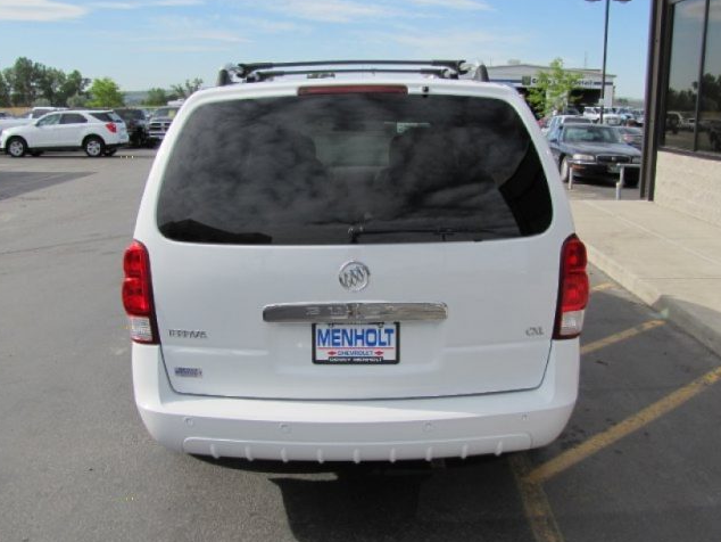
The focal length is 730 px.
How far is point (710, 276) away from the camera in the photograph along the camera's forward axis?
7.71 metres

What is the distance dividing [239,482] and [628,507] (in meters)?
1.93

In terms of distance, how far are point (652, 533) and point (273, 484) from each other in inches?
71.4

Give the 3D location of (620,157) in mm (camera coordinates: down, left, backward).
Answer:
(-2744, -6292, -17841)

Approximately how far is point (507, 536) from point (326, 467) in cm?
89

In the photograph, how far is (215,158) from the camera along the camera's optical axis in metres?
3.08

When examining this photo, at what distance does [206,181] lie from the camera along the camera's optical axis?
10.1 feet

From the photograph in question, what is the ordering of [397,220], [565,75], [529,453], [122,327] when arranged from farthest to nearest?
[565,75] → [122,327] → [529,453] → [397,220]

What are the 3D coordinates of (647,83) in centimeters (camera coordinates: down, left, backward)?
(-350, -537, -1379)

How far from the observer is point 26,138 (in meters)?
28.9

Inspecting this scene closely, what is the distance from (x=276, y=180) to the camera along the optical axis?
9.94 ft

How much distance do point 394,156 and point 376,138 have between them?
14cm

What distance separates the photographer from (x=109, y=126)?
94.4 feet

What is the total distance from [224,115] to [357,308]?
1.00 meters

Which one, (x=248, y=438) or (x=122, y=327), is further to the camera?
(x=122, y=327)

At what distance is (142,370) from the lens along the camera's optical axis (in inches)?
124

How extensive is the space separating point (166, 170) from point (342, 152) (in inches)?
30.3

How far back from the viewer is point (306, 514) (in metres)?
3.48

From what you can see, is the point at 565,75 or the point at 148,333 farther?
the point at 565,75

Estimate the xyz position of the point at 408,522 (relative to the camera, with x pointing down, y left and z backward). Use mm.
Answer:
(1163, -224, -3403)

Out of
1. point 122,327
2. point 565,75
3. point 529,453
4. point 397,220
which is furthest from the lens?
point 565,75

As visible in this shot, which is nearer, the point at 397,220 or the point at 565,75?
the point at 397,220

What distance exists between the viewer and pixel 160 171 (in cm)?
313
